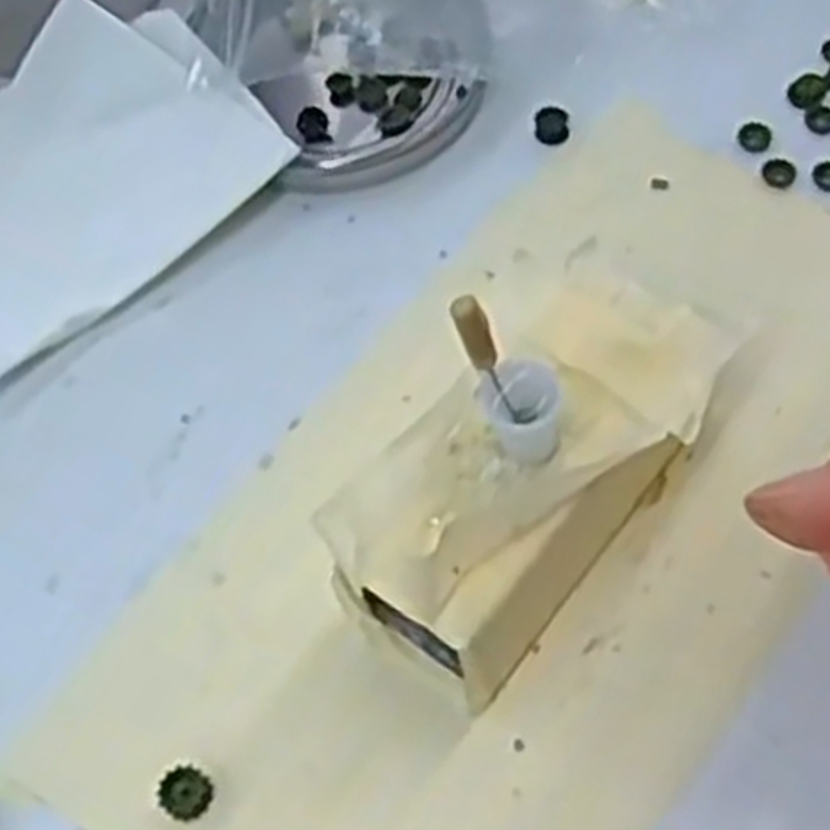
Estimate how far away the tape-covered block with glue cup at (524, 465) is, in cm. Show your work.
Endpoints: (639, 288), (370, 633)
Actual span ≈ 8.4 cm
Apparent span = √((639 - 370)² + (633 - 288)²) = 437 px
Focal length ≈ 1350 px
Depth = focal length × actual span / apparent span = 1350 × 8.4 / 437 = 25.9 cm
